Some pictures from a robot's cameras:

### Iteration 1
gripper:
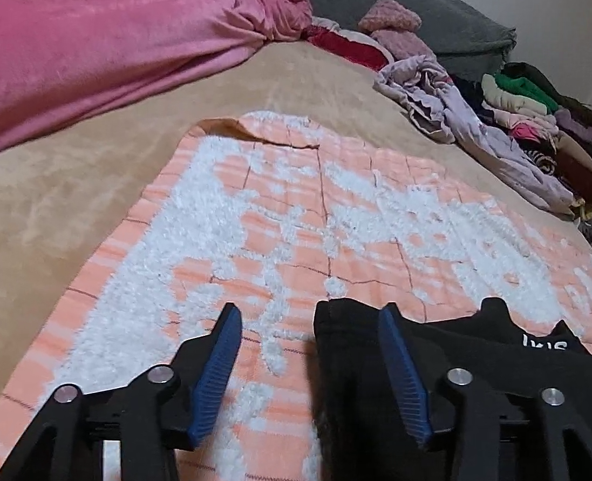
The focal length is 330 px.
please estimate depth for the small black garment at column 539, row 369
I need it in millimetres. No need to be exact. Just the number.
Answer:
199
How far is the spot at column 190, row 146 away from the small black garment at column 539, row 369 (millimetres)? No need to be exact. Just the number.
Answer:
382

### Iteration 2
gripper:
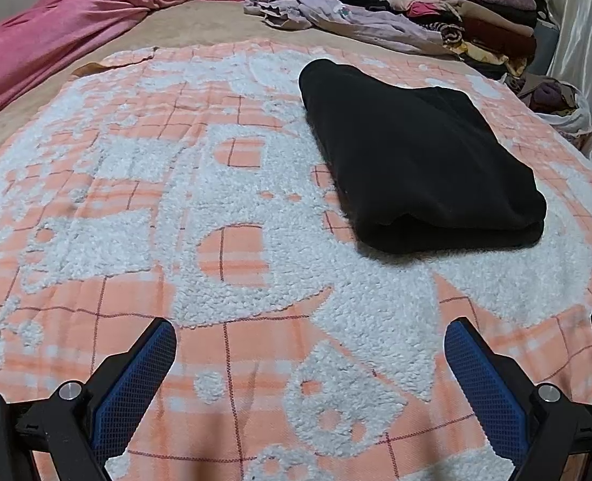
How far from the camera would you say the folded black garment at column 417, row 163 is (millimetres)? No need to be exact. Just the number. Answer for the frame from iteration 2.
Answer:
220
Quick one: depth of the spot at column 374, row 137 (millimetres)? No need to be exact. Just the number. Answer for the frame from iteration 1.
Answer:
543
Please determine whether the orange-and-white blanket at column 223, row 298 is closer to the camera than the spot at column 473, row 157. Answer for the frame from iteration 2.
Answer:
yep
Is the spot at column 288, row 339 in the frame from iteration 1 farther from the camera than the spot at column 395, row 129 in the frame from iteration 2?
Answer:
nope
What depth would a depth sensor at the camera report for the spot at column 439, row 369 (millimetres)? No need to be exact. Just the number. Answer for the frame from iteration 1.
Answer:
78
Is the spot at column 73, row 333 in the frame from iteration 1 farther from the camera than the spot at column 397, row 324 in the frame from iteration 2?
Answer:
nope
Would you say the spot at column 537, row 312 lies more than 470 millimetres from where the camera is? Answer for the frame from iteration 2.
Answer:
nope
